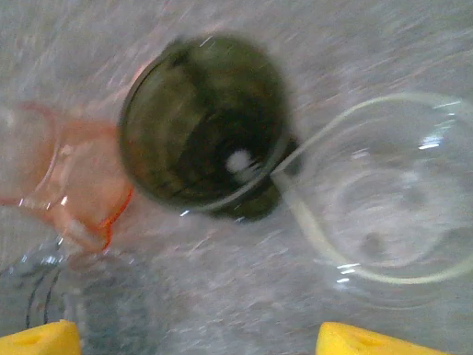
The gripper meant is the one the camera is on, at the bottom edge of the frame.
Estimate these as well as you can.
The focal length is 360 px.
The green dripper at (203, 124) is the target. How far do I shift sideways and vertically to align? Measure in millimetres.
4 mm to the right and 13 mm up.
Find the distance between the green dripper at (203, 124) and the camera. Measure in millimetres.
Approx. 249 mm.
